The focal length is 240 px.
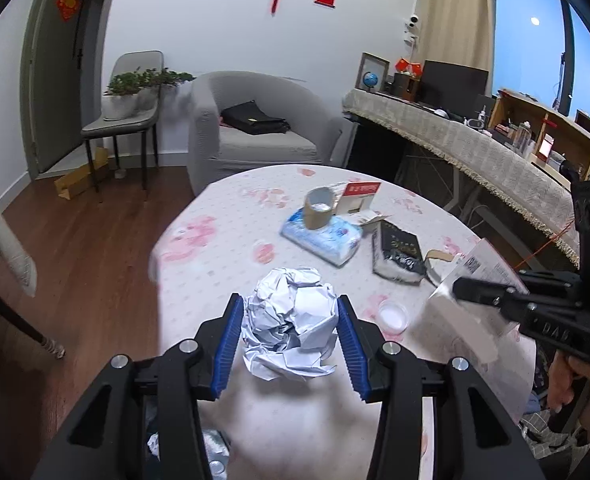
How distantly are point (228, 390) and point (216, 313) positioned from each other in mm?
59

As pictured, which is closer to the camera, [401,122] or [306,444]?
[306,444]

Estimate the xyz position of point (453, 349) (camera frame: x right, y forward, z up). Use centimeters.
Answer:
(14.4, 17.0, -9.8)

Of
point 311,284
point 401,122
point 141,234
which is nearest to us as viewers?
point 311,284

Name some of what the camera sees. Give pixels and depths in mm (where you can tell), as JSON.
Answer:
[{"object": "round table", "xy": [219, 253], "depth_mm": 214}, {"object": "grey armchair", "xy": [251, 134], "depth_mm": 1090}, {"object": "small clear lid", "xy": [392, 315]}, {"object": "crumpled white paper ball", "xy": [291, 329], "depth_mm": 106}]

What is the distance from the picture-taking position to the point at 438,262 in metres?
0.220

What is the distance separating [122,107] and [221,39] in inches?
28.46

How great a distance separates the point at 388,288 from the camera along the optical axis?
0.221m

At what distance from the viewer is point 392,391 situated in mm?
55

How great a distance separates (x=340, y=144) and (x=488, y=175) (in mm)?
1111

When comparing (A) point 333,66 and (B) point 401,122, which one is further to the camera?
(A) point 333,66

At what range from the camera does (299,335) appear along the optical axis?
10.2 cm

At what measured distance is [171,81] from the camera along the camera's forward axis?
1007 mm

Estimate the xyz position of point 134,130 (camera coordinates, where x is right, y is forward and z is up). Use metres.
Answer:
(-0.765, 0.897, 0.527)

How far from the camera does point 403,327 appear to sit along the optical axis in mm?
185

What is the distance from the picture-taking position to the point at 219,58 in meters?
1.148

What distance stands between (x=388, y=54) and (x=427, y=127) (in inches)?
37.64

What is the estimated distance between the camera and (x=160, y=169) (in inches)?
55.93
